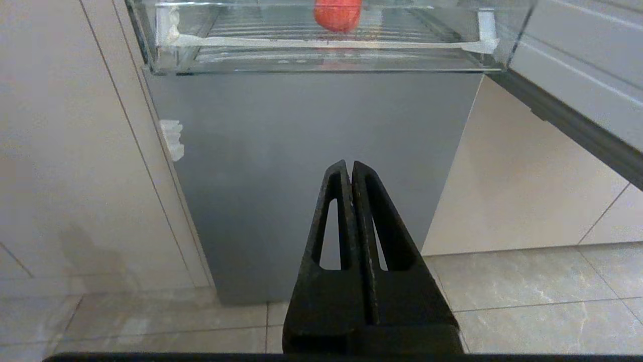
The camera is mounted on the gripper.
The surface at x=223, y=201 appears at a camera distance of 74.3 centimeters.
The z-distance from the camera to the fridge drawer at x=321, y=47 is 41.8 centimeters.
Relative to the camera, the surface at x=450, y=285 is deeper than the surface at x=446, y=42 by 65.7 centimeters.
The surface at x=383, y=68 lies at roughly 43.3 centimeters from the camera.
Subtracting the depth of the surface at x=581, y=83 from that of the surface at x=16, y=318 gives 64.5 centimeters.
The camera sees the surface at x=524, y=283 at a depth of 109.8 centimeters.
